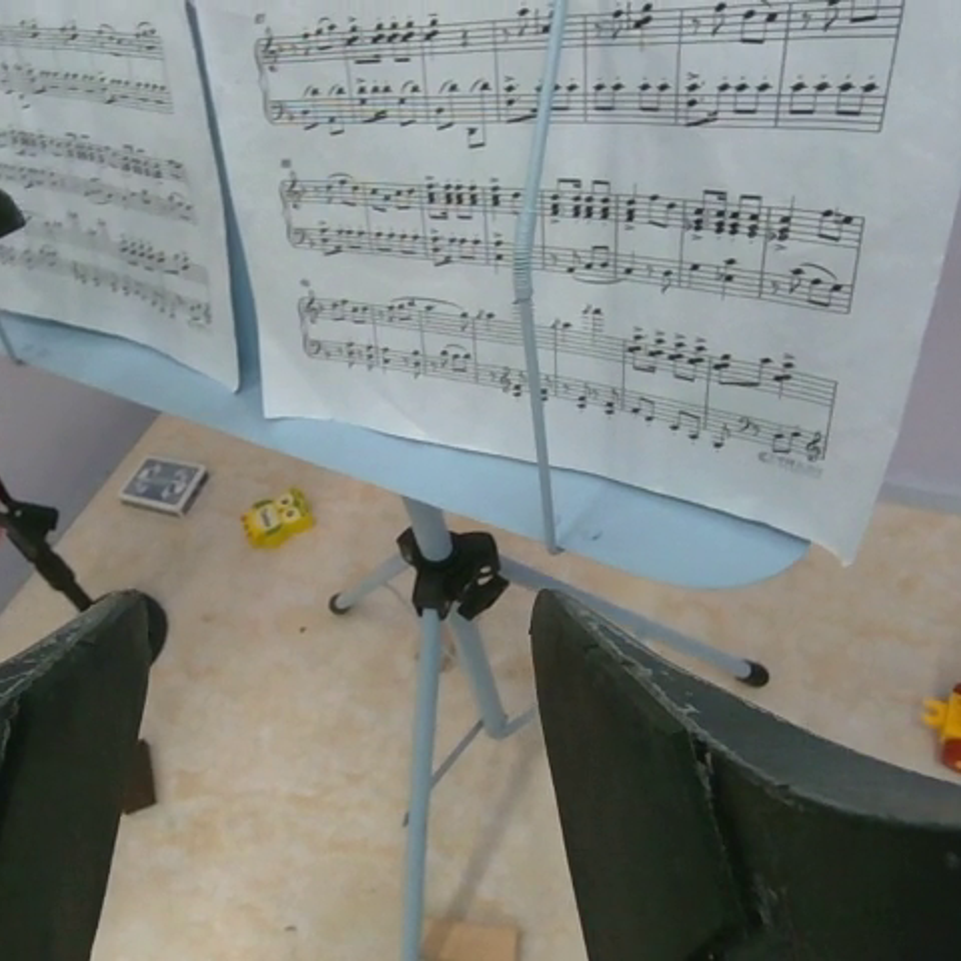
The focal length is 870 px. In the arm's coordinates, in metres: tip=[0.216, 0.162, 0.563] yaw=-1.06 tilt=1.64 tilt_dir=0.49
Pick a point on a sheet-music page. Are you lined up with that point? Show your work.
Sheet-music page: pixel (763, 129)
Going straight down, the gripper lands: below the image
Gap right in the image ≈ 0.100 m
Gap up in the image ≈ 0.099 m
Image right, in the arm's axes = (cos(yaw), sin(yaw)) = (cos(-1.06), sin(-1.06)) = (0.489, -0.872)
Image up, in the arm's axes = (-sin(yaw), cos(yaw)) = (0.872, 0.489)
Move = gap right × image right + gap up × image up = 0.100 × (0.489, -0.872) + 0.099 × (0.872, 0.489) = (0.135, -0.039) m
New position = tip + move = (0.216, 0.162) + (0.135, -0.039) = (0.351, 0.123) m
Distance to move = √(0.135² + (-0.039)²) = 0.141 m
Lined up (within 0.02 m)? 0.141 ≥ 0.02, so no
